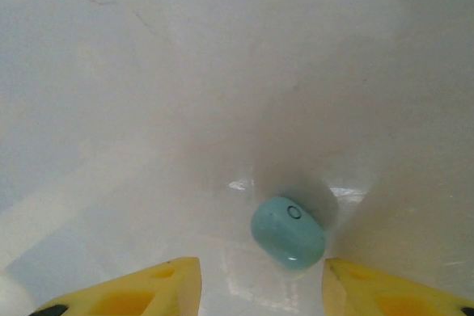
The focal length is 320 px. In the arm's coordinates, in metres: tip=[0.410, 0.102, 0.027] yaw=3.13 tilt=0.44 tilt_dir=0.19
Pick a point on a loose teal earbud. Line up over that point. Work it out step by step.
Loose teal earbud: pixel (289, 233)
Going straight down, the gripper lands at: (276, 246)
Error right in the image ≈ 0.008 m
Error up in the image ≈ 0.020 m
Image right, in the arm's axes = (cos(yaw), sin(yaw)) = (cos(3.13), sin(3.13)) = (-1.000, 0.012)
Image up, in the arm's axes = (-sin(yaw), cos(yaw)) = (-0.012, -1.000)
Move = error right × image right + error up × image up = 0.008 × (-1.000, 0.012) + 0.020 × (-0.012, -1.000) = (-0.008, -0.020) m
Goal = tip + move = (0.410, 0.102) + (-0.008, -0.020) = (0.402, 0.082) m
Distance to move = √((-0.008)² + (-0.020)²) = 0.022 m
Already lined up (within 0.02 m)? 0.022 ≥ 0.02, so no
